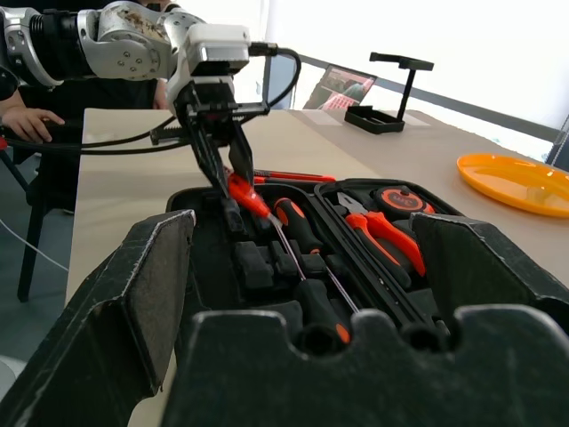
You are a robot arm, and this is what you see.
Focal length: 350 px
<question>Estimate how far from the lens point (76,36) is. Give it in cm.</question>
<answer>approximately 31.6 cm</answer>
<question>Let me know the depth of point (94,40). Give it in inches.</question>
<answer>approximately 12.6 in</answer>
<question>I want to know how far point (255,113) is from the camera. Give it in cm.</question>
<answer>approximately 32.6 cm</answer>
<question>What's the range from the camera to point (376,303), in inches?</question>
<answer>approximately 9.6 in</answer>
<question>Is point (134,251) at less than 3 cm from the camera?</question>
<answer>no</answer>
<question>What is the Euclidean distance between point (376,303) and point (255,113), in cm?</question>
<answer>approximately 19.6 cm</answer>
